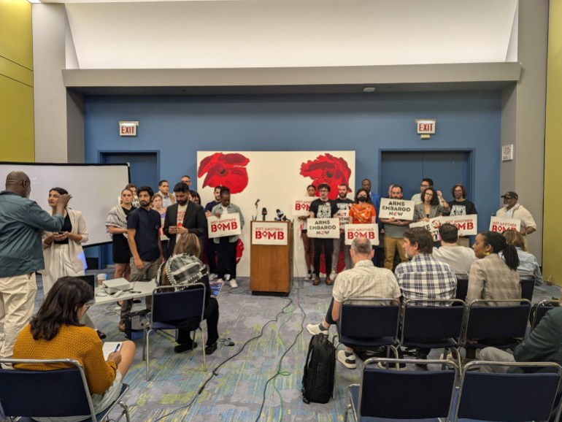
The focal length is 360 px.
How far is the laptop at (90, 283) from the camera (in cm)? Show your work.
Edge pixels: (80, 275), (93, 303)
Physical size: about 27.3 cm
Apparent size = sqrt((93 - 80)^2 + (303 - 275)^2) = 31 px
Distance = focal length * physical size / apparent size = 360 * 27.3 / 31 = 317.0 cm
